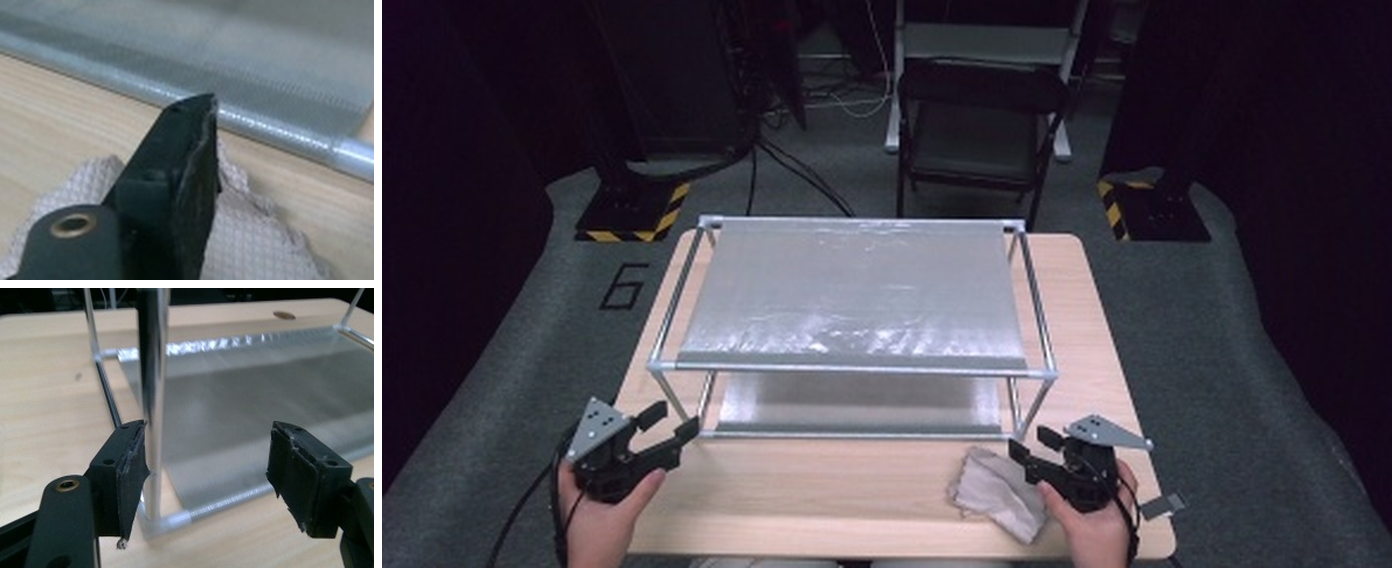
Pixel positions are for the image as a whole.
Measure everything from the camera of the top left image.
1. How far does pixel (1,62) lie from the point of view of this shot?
26.3cm.
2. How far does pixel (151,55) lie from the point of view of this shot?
23.0cm.
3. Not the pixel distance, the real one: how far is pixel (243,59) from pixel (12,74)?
11.2cm.
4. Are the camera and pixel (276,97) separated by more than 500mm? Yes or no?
No.
